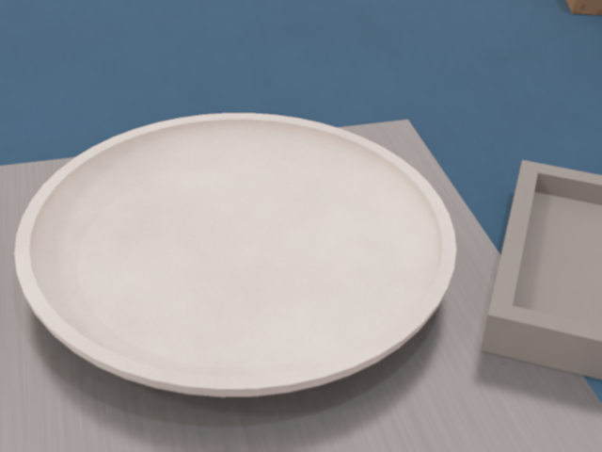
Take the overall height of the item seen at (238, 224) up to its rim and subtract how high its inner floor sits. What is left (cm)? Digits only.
1.1

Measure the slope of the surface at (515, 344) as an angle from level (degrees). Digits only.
90

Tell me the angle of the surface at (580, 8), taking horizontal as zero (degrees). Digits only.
90

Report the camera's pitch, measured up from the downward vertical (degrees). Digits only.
52

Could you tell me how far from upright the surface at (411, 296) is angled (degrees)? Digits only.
62

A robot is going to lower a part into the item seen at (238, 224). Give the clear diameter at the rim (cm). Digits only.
12.6

